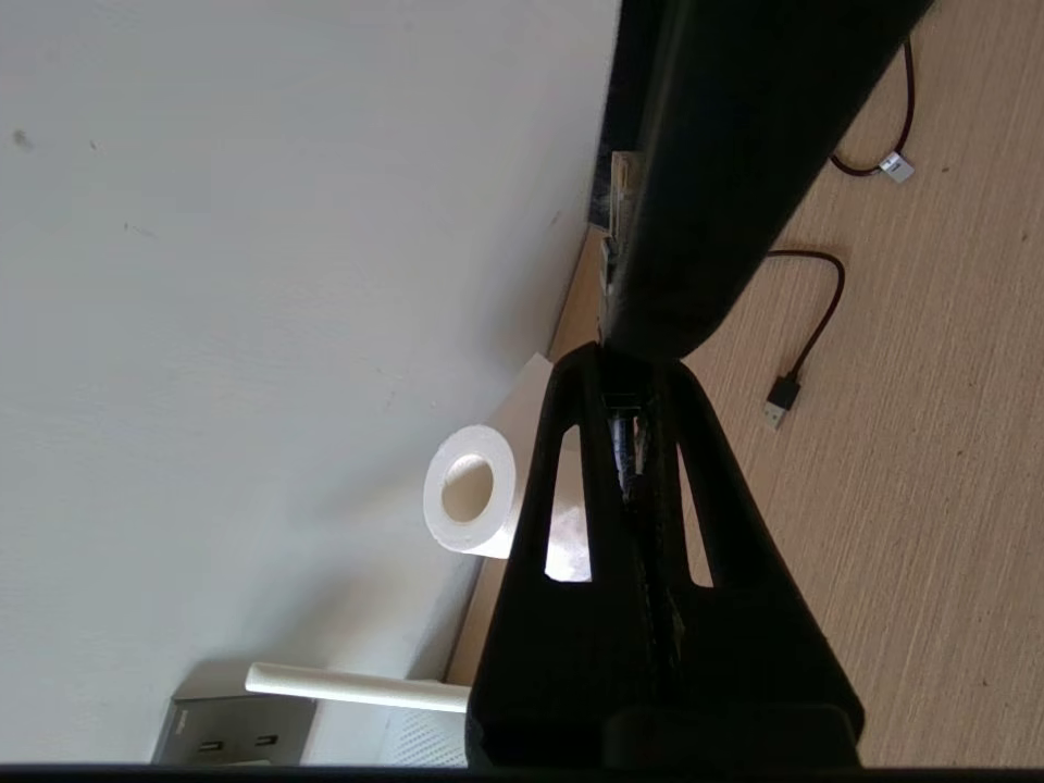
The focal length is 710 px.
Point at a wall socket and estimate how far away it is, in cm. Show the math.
Position in the image: (233, 730)
Edges: (162, 730), (309, 730)
Size in pixels = 309 - 162 = 147 px
Real size ≈ 8.8 cm
Distance = focal length × real size / size in pixels = 710 × 8.8 / 147 = 42.5 cm
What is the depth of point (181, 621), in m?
0.389
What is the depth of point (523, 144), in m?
0.511
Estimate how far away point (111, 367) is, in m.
0.351
